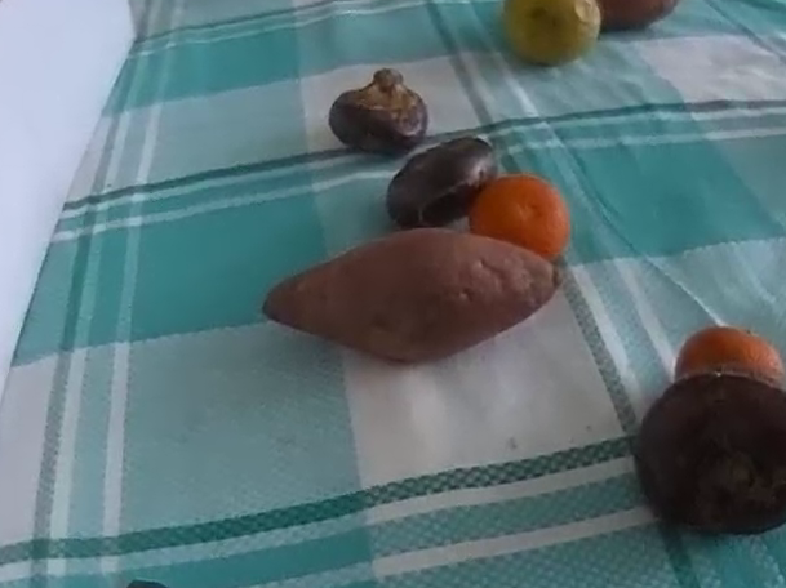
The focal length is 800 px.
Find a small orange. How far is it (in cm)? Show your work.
Location: (522, 212)
Edge pixels: (478, 195), (569, 227)
Size in the image = sqrt((569 - 478)**2 + (227 - 195)**2) = 96 px
Real size ~ 3.3 cm
Distance from the camera = focal length * real size / size in the image = 800 * 3.3 / 96 = 27.5 cm
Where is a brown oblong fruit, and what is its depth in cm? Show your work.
Location: (422, 294)
Edge pixels: (306, 332), (536, 255)
Size in the image = sqrt((536 - 306)**2 + (332 - 255)**2) = 243 px
Real size ~ 7.5 cm
Distance from the camera = focal length * real size / size in the image = 800 * 7.5 / 243 = 24.7 cm
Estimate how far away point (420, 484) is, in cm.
22.0
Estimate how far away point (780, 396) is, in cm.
19.3
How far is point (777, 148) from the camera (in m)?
0.345
